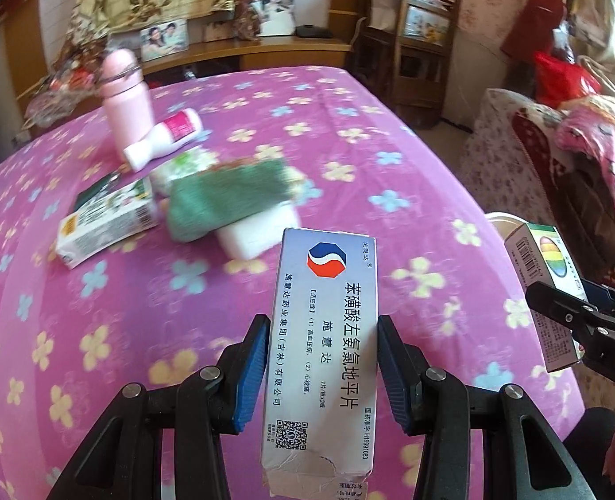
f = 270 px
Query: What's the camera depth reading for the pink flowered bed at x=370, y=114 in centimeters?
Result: 43.2 centimetres
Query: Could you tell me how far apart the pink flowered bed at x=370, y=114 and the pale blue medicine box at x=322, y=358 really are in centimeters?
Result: 44.7 centimetres
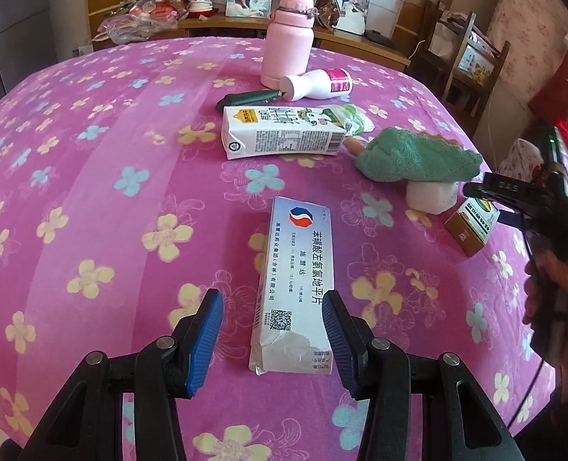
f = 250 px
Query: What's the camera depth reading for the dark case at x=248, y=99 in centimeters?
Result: 26.4 centimetres
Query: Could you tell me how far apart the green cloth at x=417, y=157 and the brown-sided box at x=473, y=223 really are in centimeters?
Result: 10.0 centimetres
